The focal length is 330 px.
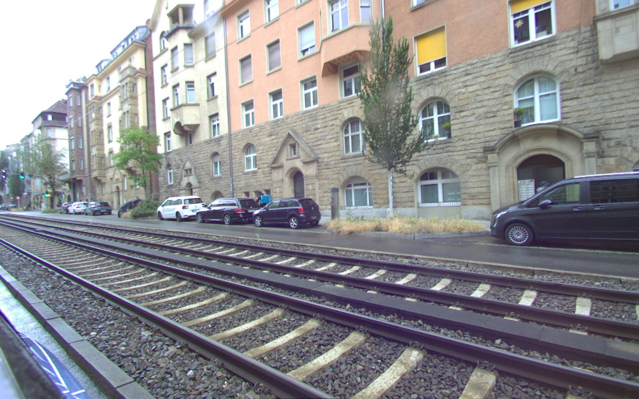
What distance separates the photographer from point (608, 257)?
296 inches

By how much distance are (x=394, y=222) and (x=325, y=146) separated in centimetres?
891

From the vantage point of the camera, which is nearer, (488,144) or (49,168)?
(488,144)

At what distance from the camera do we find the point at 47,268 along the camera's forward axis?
7847 mm

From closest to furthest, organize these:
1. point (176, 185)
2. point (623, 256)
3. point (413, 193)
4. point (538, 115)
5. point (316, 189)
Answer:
point (623, 256) → point (538, 115) → point (413, 193) → point (316, 189) → point (176, 185)

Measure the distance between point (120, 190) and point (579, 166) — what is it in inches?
1770

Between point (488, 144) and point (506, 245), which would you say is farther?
point (488, 144)

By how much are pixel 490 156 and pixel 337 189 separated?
826 cm

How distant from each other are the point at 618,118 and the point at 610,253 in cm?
623

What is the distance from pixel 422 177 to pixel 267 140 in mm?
11427

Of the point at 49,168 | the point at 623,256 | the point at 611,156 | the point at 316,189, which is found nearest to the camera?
the point at 623,256

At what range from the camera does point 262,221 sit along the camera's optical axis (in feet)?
55.6

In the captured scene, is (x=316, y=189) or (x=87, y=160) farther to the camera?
(x=87, y=160)

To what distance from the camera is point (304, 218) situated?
1543cm

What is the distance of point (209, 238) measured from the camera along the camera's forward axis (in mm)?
12412

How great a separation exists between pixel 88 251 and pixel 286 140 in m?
13.6

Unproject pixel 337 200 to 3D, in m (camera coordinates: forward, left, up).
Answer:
(16.71, -1.17, -0.10)

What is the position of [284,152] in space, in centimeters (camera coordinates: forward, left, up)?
(2217, 199, 296)

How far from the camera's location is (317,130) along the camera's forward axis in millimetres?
20383

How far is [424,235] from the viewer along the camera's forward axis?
448 inches

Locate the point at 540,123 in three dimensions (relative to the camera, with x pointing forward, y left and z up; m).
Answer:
(12.63, -8.59, 2.76)

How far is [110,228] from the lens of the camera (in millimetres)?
18852

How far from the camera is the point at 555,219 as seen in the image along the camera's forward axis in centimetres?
883
